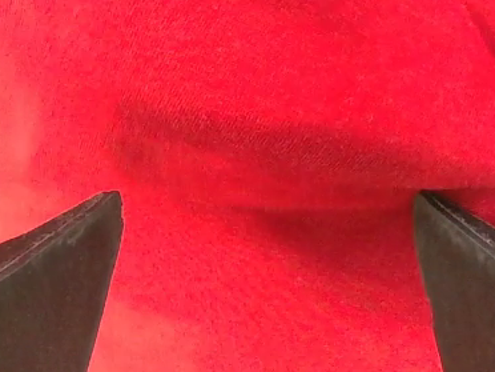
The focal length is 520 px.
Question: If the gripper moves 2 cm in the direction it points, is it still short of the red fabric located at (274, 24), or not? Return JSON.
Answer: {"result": true}

